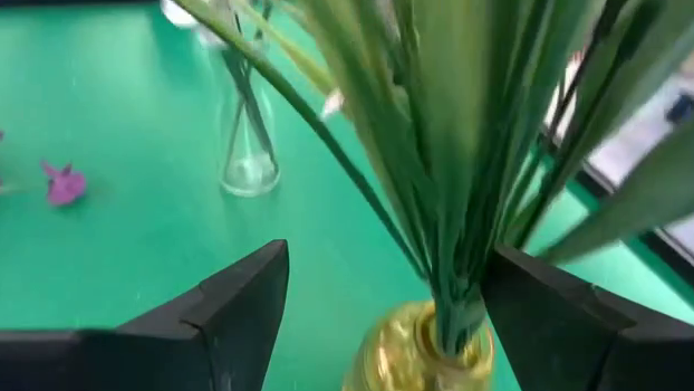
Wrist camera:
- closer to viewer the green stems located at (441, 164) vs pixel (652, 282): the green stems located at (441, 164)
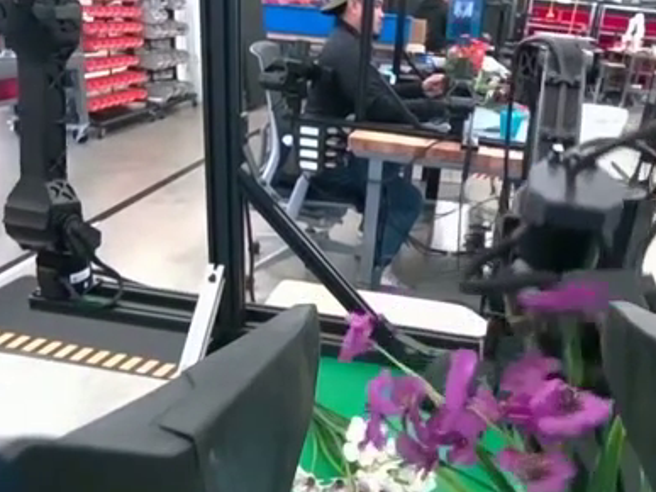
- closer to viewer the seated person located at (348, 92) vs pixel (65, 175): pixel (65, 175)
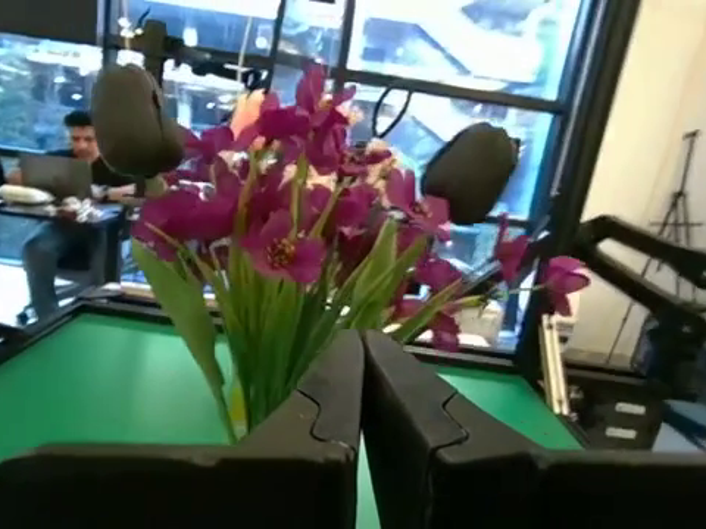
- closer to viewer pixel (402, 423) vs pixel (668, 97): pixel (402, 423)
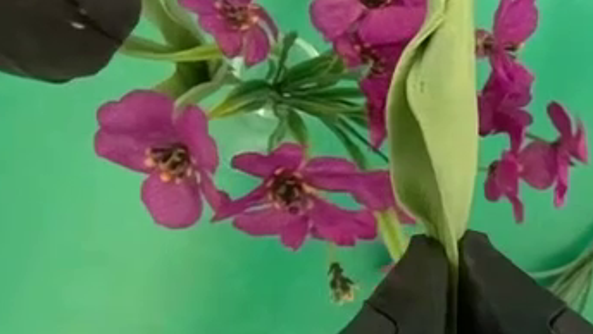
- closer to viewer the magenta blooms located at (274, 181) vs pixel (288, 14): the magenta blooms located at (274, 181)
